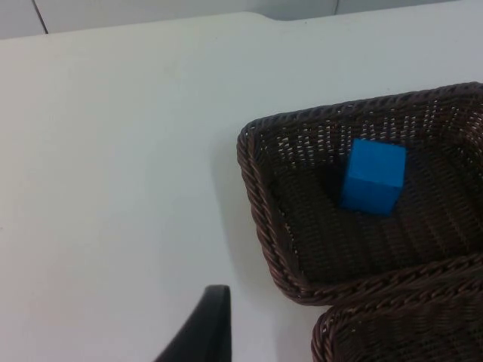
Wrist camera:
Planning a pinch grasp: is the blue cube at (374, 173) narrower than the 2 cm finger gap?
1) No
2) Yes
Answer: 1
